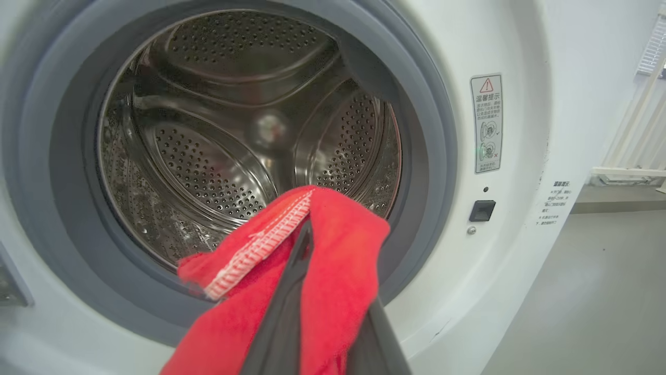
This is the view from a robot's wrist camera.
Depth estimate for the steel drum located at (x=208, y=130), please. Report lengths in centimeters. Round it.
50 cm
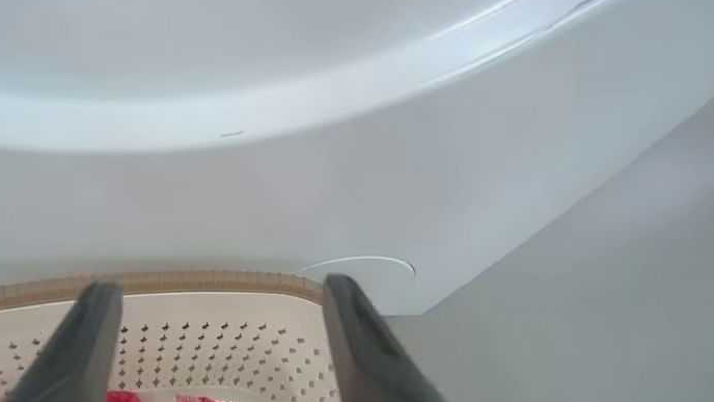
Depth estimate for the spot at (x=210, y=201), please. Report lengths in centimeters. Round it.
25 cm
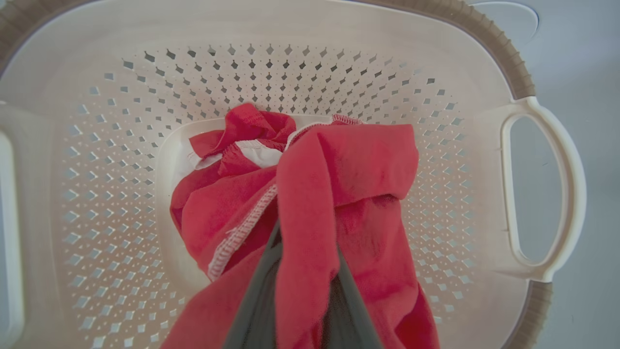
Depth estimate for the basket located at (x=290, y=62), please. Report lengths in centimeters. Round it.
20 cm
